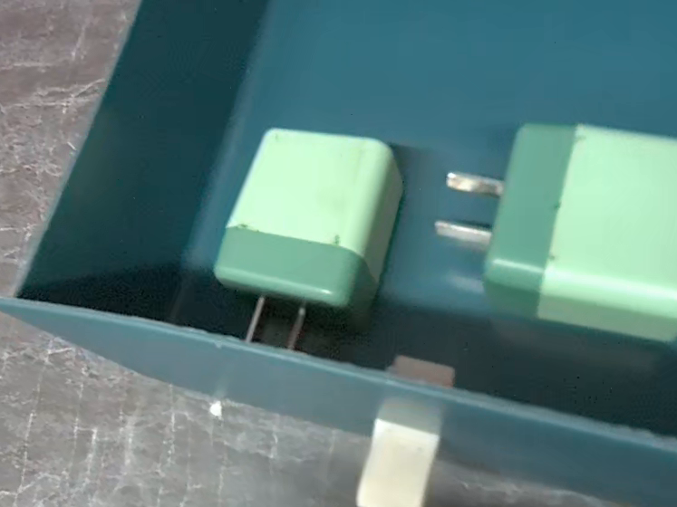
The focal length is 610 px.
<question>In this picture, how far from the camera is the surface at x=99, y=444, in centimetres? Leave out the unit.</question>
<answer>18</answer>
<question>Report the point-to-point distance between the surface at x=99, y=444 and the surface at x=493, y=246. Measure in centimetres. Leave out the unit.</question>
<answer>13</answer>
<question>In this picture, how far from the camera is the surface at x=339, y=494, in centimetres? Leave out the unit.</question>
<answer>16</answer>
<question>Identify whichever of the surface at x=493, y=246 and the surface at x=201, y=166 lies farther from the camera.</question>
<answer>surface at x=201, y=166</answer>
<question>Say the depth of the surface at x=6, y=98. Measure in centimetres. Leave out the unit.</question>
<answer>27</answer>
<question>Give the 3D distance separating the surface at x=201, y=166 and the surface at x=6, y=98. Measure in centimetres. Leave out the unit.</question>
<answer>13</answer>
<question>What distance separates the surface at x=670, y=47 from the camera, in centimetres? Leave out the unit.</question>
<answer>19</answer>
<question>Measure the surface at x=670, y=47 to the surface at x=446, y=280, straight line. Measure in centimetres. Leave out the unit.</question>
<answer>9</answer>
